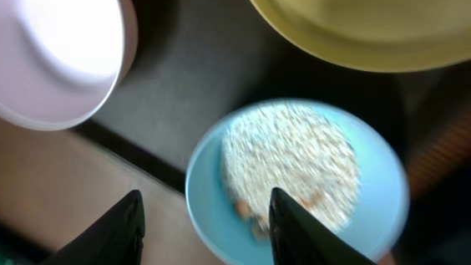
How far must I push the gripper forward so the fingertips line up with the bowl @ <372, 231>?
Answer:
5.6cm.
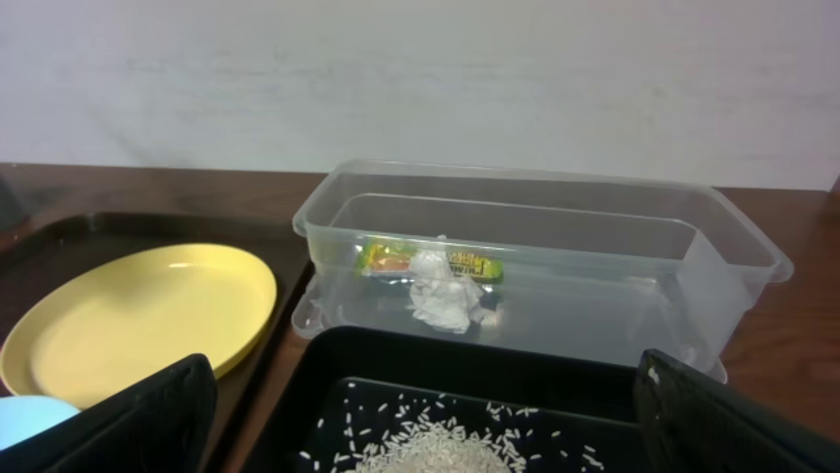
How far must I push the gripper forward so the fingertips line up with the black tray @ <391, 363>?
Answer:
15.3cm.
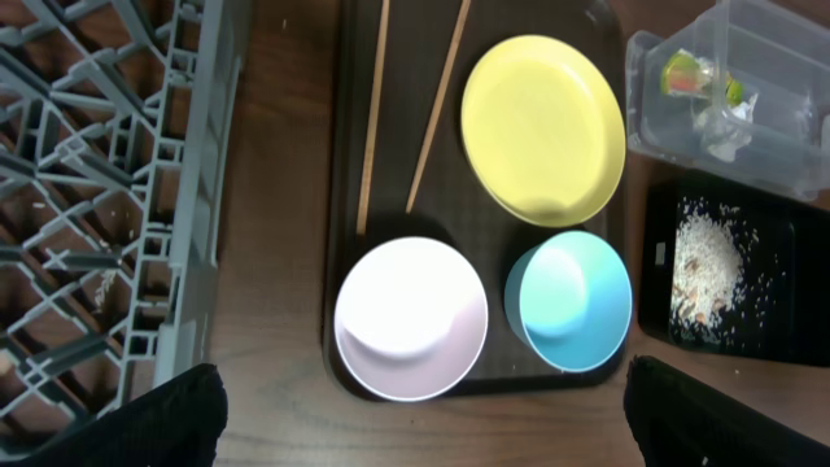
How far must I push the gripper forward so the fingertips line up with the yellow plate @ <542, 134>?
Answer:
34.7cm.
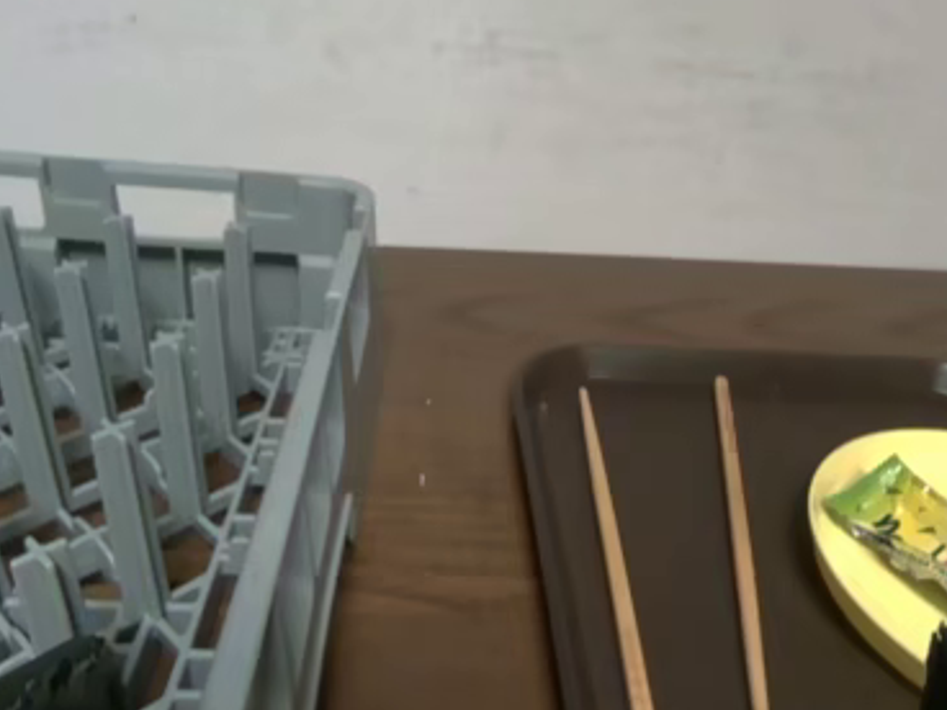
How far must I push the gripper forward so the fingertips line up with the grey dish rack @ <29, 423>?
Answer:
19.0cm.
